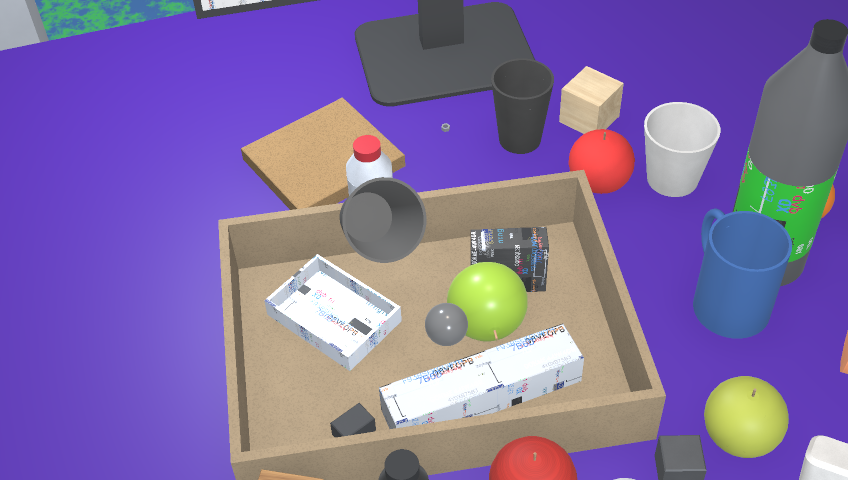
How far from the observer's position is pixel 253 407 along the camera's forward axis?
3.698ft

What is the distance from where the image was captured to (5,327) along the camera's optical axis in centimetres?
120.9

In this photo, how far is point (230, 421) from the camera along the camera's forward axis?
1032 millimetres

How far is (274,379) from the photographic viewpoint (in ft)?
3.769

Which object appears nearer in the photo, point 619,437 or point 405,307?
point 619,437

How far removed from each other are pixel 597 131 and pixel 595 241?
16.2cm

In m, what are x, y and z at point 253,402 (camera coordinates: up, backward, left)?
(-0.163, -1.131, 0.171)

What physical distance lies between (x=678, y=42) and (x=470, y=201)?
0.447 metres

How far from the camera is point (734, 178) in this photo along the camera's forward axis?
1.321m

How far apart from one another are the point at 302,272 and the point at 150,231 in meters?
0.206

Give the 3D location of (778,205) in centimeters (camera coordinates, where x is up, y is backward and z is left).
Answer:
(3.4, -112.1, -35.3)

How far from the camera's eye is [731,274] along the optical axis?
1.101 m

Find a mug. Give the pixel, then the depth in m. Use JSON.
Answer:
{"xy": [735, 288], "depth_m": 1.112}

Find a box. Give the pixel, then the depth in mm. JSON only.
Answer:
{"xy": [515, 252], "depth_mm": 1164}

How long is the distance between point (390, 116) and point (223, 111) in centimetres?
21.3

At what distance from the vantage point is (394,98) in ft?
4.658

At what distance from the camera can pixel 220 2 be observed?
1.351m

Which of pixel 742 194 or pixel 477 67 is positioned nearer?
pixel 742 194

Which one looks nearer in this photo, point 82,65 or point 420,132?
point 420,132
